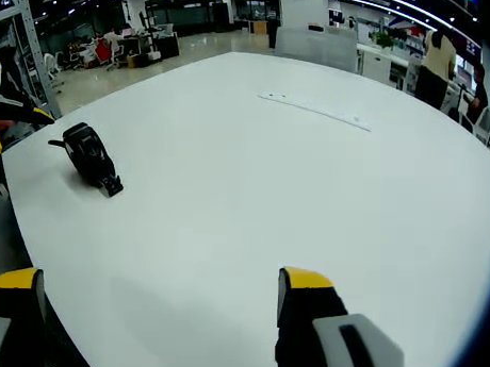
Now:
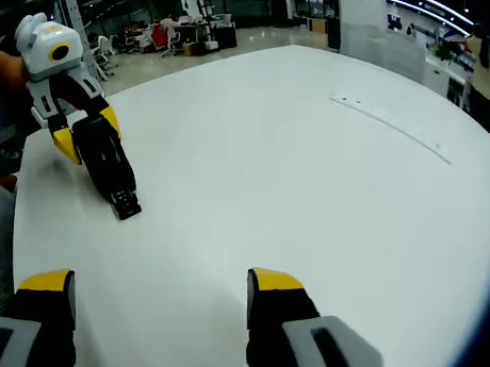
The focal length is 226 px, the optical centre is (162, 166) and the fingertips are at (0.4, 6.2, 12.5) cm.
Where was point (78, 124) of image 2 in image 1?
[70, 133]
